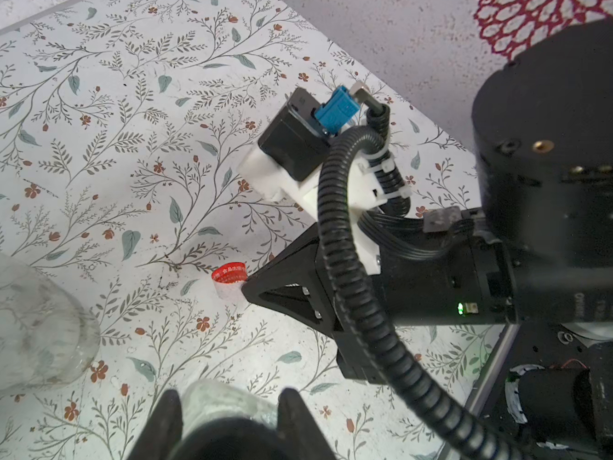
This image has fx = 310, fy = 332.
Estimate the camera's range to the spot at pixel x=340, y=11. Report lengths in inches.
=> around 21.6 inches
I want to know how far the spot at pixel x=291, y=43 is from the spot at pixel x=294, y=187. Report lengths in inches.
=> around 16.5 inches
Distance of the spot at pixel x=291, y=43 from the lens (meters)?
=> around 0.493 meters
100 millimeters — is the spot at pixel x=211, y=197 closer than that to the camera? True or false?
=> false
